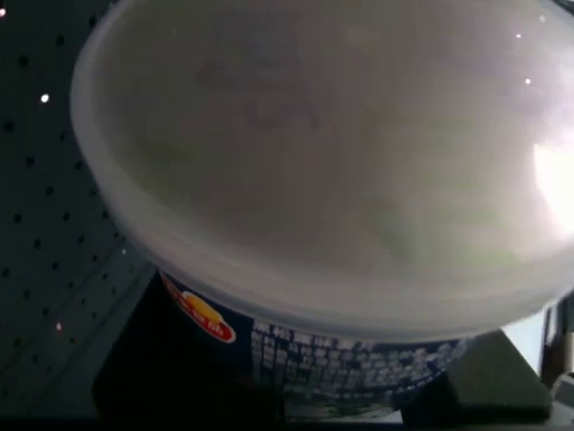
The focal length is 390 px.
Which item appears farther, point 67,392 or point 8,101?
point 67,392

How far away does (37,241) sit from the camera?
244mm

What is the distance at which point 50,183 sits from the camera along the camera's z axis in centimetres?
23.9

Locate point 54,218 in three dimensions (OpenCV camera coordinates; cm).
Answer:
(-15.4, 0.2, 24.8)

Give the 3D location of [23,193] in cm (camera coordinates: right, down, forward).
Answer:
(-15.6, -1.3, 22.2)

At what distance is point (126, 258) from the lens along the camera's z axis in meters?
0.332

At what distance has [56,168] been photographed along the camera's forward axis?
23.9 centimetres

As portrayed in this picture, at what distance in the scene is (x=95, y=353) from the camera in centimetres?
31.6

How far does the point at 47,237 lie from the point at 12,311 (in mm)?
52

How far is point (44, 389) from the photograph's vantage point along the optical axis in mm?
286

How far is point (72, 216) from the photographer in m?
0.263

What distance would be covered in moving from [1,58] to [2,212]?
0.084 meters

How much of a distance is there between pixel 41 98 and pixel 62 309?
154mm

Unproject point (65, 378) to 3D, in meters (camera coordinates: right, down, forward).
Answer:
(-0.178, 0.131, 0.299)

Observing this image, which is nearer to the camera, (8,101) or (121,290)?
(8,101)

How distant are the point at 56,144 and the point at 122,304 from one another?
0.537 feet

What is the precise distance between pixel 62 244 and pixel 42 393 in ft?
0.399

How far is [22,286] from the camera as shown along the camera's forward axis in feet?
0.791

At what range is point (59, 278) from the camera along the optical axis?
0.878 ft

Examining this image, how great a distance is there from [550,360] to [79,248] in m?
0.513
